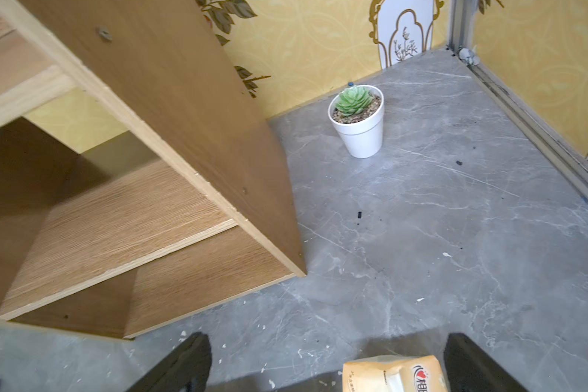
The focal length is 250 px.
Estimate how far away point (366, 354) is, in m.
0.306
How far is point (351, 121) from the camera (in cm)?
40.8
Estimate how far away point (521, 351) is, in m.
0.268
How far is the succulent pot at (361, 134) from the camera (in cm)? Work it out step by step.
Real span ≈ 7.7 cm
Edge pixels: (338, 133), (383, 111)
Span in the image = √((383 - 338)² + (133 - 111)²) = 50 px
Depth = focal length × real span / span in the image = 250 × 7.7 / 50 = 38.5 cm
